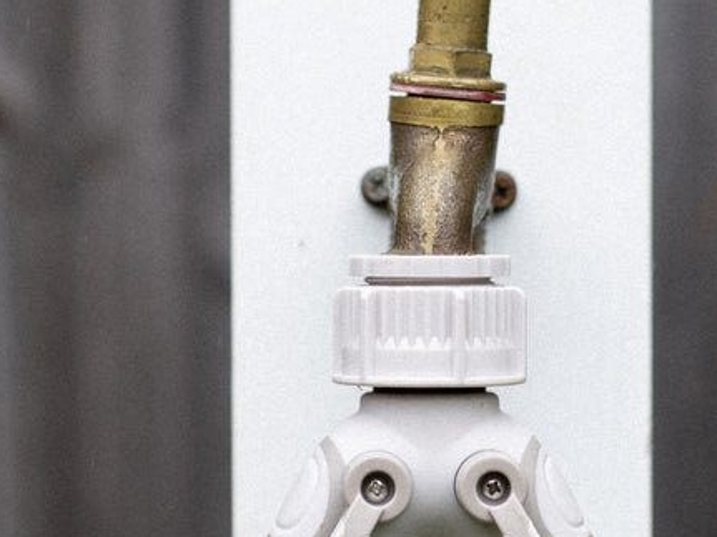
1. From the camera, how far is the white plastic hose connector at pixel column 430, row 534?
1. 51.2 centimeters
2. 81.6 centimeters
1
